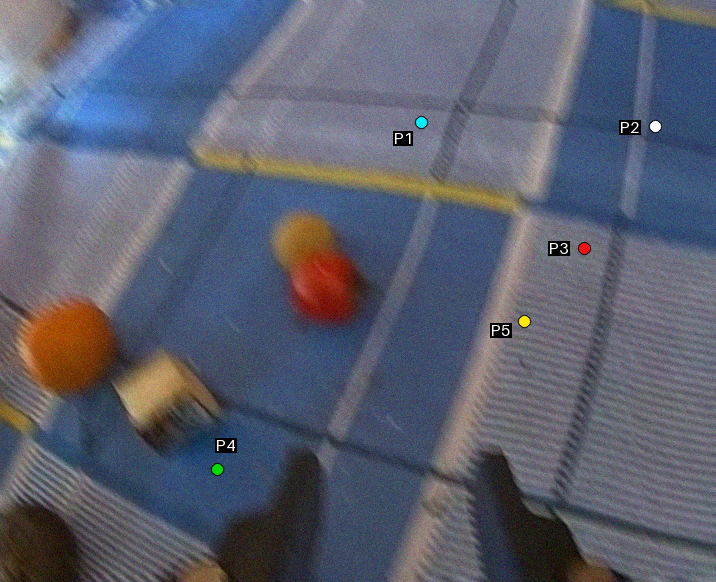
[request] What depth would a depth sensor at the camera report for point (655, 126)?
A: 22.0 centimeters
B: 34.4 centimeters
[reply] A
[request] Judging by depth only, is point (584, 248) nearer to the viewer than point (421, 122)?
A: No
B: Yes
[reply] B
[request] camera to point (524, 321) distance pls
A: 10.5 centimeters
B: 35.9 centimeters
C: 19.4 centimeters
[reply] C
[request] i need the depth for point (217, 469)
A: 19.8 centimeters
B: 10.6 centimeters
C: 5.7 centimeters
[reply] A
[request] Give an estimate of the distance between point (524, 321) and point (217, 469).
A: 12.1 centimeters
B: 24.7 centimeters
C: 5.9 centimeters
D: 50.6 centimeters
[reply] A
